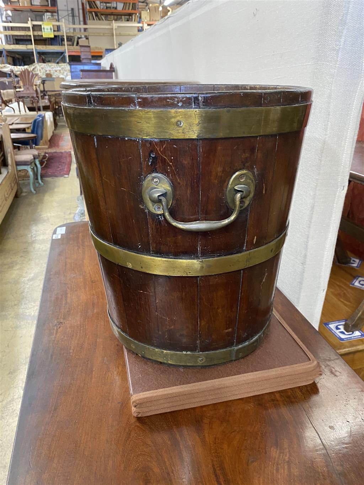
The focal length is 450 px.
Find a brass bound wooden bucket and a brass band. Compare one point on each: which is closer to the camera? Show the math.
Brass bound wooden bucket: at (188, 208), depth ≈ 58.9 cm
Brass band: at (186, 122), depth ≈ 53.5 cm
Comparison: 53.5 < 58.9
Answer: brass band
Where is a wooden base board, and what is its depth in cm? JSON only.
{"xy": [221, 378], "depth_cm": 72.0}
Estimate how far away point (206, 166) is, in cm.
56.4
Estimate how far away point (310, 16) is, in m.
0.788
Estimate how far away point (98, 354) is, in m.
0.826
